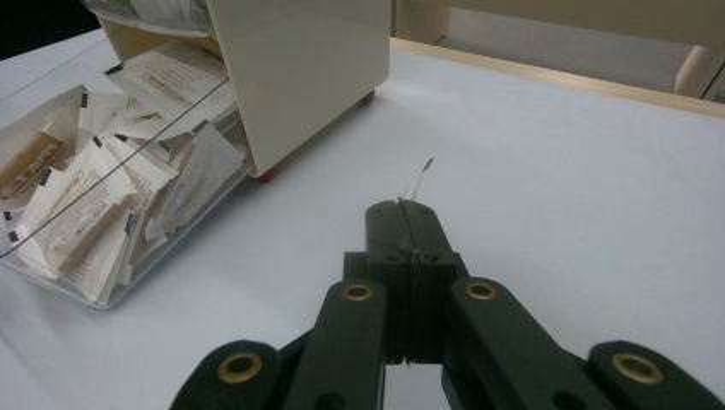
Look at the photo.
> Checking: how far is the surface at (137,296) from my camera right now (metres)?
About 0.195 m.
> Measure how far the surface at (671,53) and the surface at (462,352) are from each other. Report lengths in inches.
Around 92.9 in, point to point.
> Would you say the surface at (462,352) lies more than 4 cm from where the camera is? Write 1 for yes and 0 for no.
1
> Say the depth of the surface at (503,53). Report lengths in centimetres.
About 185.6 cm from the camera.
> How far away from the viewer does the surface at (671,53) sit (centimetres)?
176.4 cm or so.
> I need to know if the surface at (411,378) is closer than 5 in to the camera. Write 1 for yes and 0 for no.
0
